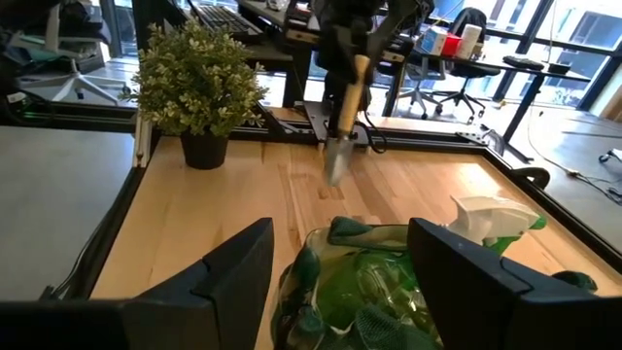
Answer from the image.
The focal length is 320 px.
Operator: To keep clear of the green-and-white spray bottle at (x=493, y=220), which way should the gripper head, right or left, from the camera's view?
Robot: Left.
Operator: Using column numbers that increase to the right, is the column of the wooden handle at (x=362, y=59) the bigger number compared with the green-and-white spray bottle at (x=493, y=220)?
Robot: No.
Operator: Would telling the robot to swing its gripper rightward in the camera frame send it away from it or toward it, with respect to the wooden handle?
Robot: Toward it.
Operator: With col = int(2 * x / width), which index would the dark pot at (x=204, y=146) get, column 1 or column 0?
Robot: Column 0.
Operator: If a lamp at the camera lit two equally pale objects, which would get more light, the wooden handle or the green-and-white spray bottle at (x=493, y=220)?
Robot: The green-and-white spray bottle.
